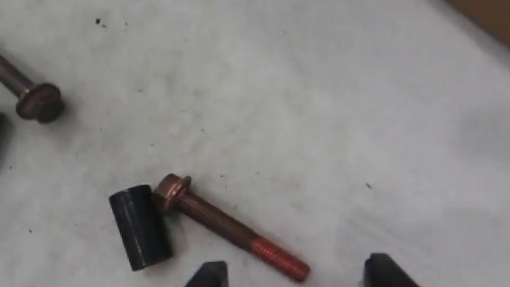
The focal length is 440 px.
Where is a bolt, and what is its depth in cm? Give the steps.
Position in the image: (171, 193)
Endpoints: (159, 185), (291, 254)
Span in pixels = √((291 - 159)² + (254 - 185)²) = 149 px
Real span ≈ 6.5 cm
Depth = focal length × real span / span in pixels = 440 × 6.5 / 149 = 19.2 cm
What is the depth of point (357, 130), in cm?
20.8
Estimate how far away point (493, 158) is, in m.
0.203
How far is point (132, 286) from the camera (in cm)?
20.4
